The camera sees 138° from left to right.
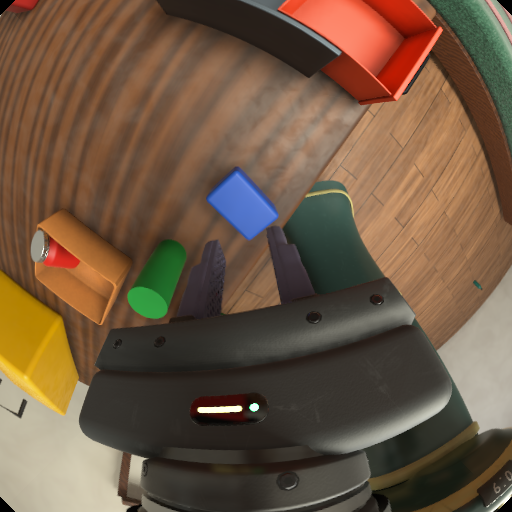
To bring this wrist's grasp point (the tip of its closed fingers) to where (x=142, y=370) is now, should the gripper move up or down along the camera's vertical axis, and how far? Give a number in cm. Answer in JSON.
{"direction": "down", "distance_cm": 4.5}

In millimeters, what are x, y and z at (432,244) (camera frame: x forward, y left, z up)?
(1338, -1474, 96)

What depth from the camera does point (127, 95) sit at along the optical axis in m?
0.214

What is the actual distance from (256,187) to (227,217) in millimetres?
59

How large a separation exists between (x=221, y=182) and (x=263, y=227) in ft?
0.281

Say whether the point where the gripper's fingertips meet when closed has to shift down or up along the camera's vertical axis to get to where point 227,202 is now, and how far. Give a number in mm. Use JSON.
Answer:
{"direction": "up", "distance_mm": 63}

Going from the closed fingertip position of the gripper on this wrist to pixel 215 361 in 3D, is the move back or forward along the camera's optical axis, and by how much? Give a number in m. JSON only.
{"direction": "back", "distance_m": 0.100}

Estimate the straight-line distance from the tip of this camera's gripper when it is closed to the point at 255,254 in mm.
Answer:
225

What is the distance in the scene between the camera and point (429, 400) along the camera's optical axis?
27 millimetres

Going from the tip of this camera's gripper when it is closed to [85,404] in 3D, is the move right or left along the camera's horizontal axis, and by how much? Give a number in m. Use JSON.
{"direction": "left", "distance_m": 0.048}

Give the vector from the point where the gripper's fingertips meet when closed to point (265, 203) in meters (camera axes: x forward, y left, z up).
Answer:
(0.125, -0.020, 0.062)

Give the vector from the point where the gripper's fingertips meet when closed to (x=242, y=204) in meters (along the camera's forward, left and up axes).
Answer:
(0.124, 0.010, 0.061)

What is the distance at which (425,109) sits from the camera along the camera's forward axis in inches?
31.30

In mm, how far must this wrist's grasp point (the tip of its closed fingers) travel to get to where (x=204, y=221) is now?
207

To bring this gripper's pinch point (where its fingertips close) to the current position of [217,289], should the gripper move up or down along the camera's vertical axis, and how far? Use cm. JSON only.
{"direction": "down", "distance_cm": 2.7}

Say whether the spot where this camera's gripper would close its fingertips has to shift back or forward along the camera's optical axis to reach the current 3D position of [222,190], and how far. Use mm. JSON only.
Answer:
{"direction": "forward", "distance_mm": 112}

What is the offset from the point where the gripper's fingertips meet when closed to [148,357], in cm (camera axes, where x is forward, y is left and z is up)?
(-9.5, 2.7, -4.1)

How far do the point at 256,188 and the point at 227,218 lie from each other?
5.7 cm

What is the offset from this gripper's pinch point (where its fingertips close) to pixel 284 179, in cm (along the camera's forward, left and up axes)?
(15.6, -5.1, 10.9)

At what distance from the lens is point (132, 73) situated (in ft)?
0.640
